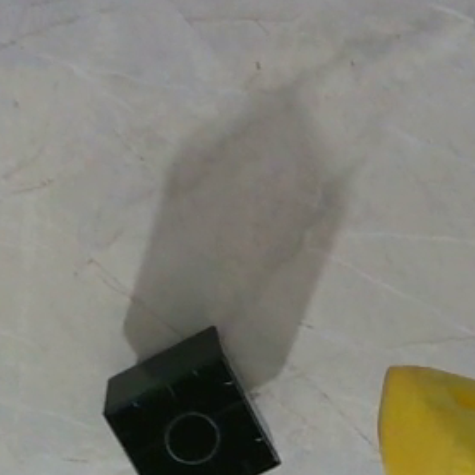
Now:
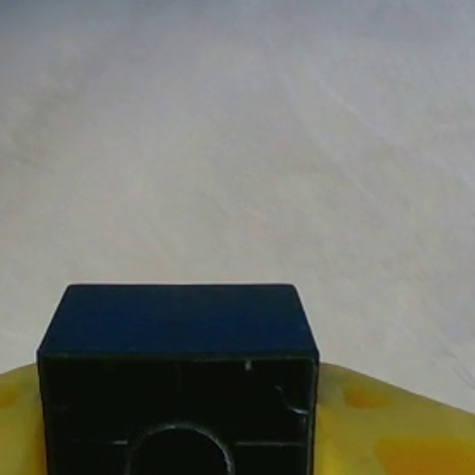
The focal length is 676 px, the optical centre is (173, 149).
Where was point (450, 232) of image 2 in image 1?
[68, 129]
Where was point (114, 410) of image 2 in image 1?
moved
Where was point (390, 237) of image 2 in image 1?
[5, 144]
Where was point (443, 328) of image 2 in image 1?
[80, 234]
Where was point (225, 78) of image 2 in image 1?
out of view
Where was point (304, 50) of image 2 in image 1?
out of view
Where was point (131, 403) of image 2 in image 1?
moved
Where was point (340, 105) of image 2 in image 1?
out of view
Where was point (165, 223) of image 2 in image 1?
out of view
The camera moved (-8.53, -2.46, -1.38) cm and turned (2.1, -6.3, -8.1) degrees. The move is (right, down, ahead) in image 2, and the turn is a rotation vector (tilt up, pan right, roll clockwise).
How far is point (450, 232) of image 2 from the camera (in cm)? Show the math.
Same point in image 1: (68, 129)
Lens distortion: small
With the camera's turn undone = (68, 129) rotated by (-2.1, 6.3, 8.1) degrees = (145, 145)
Disparity in x = 145 − 450 = -305 px
Pixels from centre = 145 − 173 = -28 px
Depth = (focal length × move right − pixels from centre × move ahead) ÷ disparity = (676 × (-8.53) − (-28) × (-1.38)) ÷ (-305) = (-5766.28 − 38.64) ÷ (-305) = -5804.92 ÷ (-305) = 19.0 cm
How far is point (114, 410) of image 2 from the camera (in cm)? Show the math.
Same point in image 1: it moved, so can't triangulate
Depth by eye ≈ 7.8 cm
